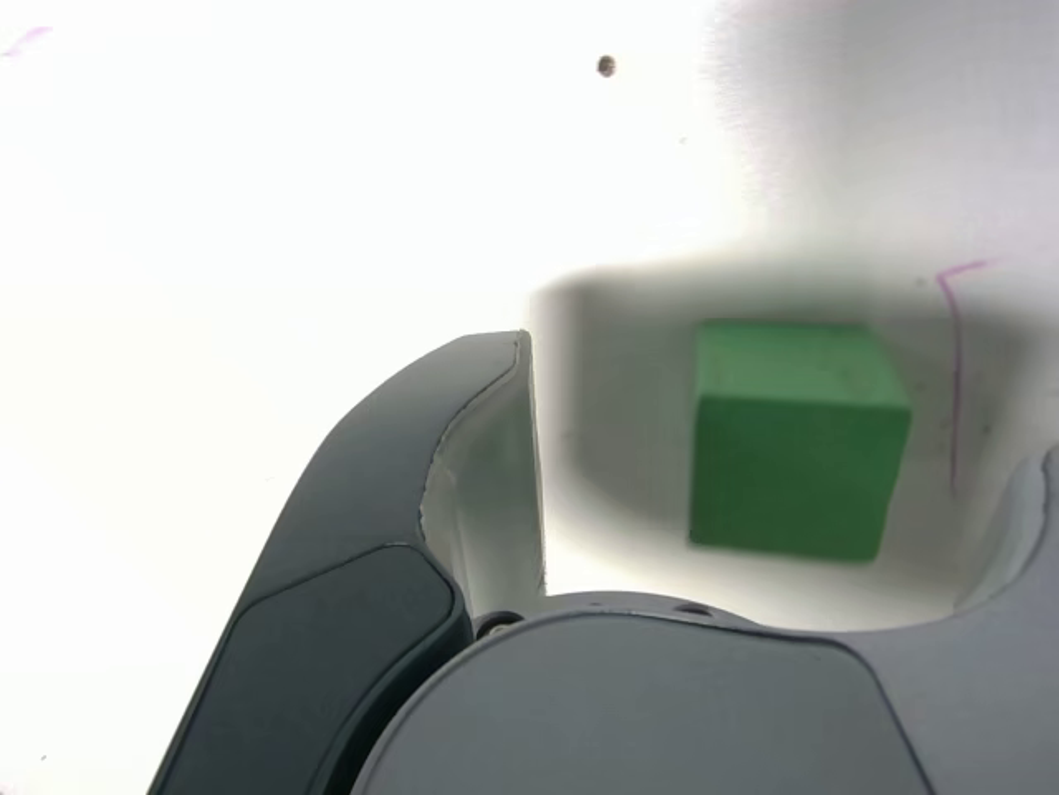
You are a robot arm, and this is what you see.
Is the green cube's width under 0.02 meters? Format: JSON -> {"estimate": false}
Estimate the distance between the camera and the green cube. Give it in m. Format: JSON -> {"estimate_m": 0.127}
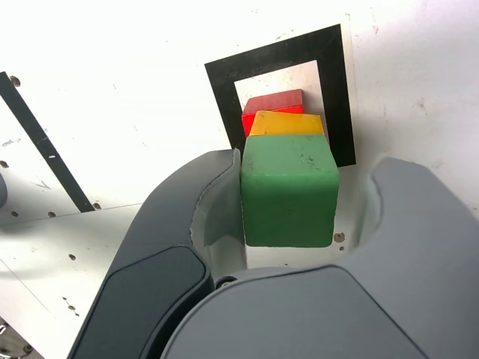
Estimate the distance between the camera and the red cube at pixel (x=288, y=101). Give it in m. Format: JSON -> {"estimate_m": 0.195}
